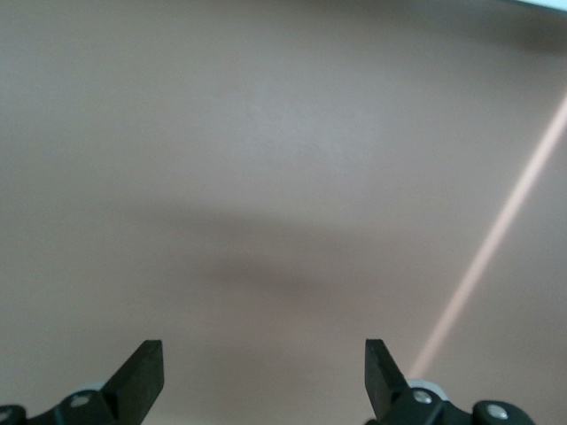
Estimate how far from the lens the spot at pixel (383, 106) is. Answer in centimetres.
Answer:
49.7 centimetres.
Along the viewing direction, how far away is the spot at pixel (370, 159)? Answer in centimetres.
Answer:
50.8 centimetres.
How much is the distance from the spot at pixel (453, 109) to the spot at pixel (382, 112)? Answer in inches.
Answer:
4.1 inches.
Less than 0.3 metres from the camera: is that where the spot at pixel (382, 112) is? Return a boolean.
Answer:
False
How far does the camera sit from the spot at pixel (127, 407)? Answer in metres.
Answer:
0.118 metres.
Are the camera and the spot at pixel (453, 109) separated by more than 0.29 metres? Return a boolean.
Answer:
True
